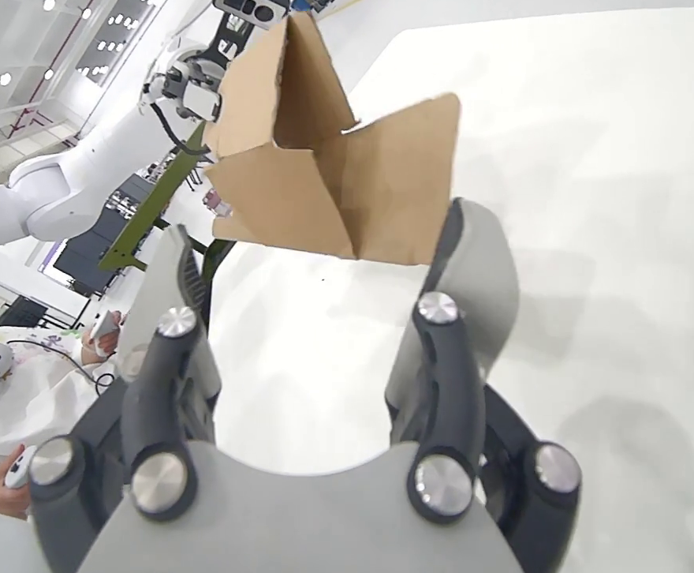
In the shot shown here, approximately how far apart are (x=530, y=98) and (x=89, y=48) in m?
6.93

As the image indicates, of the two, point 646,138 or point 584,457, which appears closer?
point 584,457

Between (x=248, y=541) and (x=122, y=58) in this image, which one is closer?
(x=248, y=541)

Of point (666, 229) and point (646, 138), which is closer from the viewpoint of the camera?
point (666, 229)

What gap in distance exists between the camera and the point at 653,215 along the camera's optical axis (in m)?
0.20

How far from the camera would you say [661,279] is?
183 mm

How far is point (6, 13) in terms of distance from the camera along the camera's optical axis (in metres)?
3.86

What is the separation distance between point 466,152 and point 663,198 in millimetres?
170

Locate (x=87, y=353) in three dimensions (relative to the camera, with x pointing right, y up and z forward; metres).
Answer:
(-0.613, -0.161, 0.880)

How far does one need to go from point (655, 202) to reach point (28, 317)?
524.4 cm

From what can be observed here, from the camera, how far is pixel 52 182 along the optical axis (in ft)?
1.55

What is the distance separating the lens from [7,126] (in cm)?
479.4

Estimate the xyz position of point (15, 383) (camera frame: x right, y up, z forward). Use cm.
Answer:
(-72.5, -21.9, 79.9)

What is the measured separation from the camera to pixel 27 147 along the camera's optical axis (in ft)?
16.21

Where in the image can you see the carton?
[332,167]

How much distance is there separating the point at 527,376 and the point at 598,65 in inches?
9.28

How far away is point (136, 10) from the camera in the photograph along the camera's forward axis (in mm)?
4726

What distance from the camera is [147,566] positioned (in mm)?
56
